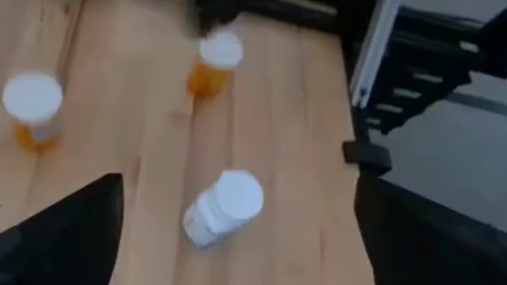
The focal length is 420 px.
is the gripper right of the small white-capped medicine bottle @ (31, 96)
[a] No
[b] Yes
b
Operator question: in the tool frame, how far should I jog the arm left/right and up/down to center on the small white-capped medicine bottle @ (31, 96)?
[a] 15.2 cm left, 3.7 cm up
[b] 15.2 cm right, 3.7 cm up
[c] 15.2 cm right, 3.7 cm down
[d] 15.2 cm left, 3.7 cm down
d
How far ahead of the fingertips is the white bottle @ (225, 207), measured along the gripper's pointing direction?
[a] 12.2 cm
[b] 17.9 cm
b
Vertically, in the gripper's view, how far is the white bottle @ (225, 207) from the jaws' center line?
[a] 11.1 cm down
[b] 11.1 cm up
a
